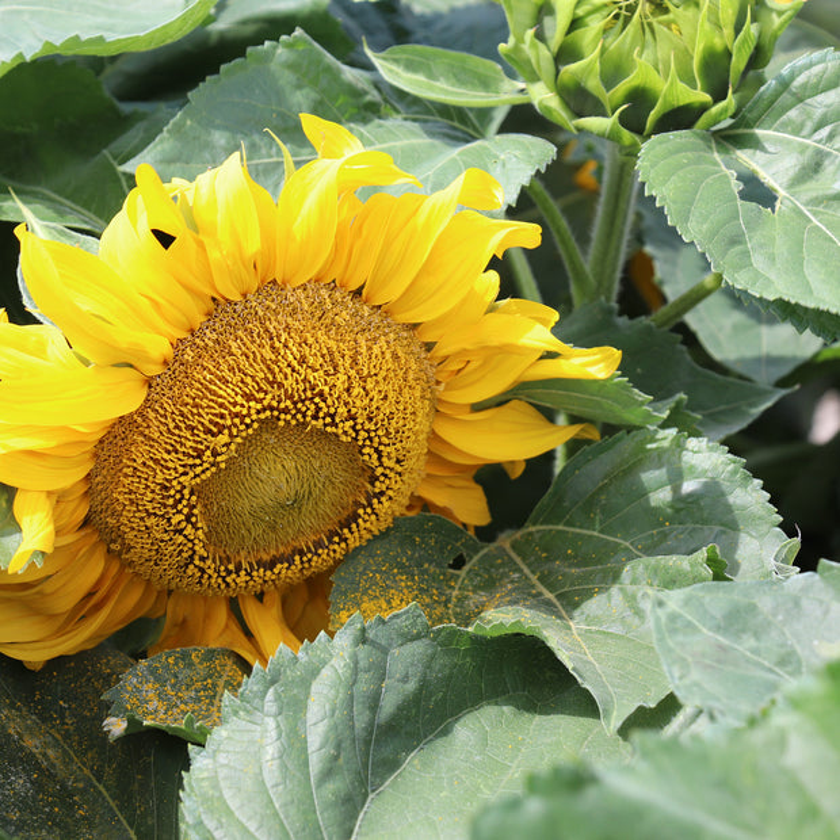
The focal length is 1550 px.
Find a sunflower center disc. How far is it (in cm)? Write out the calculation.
Position in the image: (267, 445)
Endpoints: (115, 553), (413, 336)
Apparent size = sqrt((413 - 115)^2 + (553 - 336)^2) = 369 px
Physical size: about 13.0 cm
Distance from the camera = focal length * physical size / apparent size = 1550 * 13.0 / 369 = 54.6 cm
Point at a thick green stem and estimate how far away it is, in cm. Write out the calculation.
Position in the image: (613, 221)
Endpoints: (602, 300), (622, 148)
Apparent size = sqrt((622 - 602)^2 + (300 - 148)^2) = 153 px
Physical size: about 6.4 cm
Distance from the camera = focal length * physical size / apparent size = 1550 * 6.4 / 153 = 64.8 cm
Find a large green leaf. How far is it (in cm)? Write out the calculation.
Position in the image: (585, 561)
Endpoints: (333, 610), (777, 516)
Apparent size = sqrt((777 - 333)^2 + (610 - 516)^2) = 454 px
Physical size: about 16.1 cm
Distance from the camera = focal length * physical size / apparent size = 1550 * 16.1 / 454 = 55.0 cm
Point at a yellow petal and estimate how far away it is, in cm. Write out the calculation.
Position in the image: (507, 431)
Endpoints: (432, 427), (596, 434)
Apparent size = sqrt((596 - 432)^2 + (434 - 427)^2) = 164 px
Physical size: about 6.1 cm
Distance from the camera = focal length * physical size / apparent size = 1550 * 6.1 / 164 = 57.7 cm
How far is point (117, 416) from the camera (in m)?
0.518
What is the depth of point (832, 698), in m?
0.350
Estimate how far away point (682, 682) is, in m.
0.419
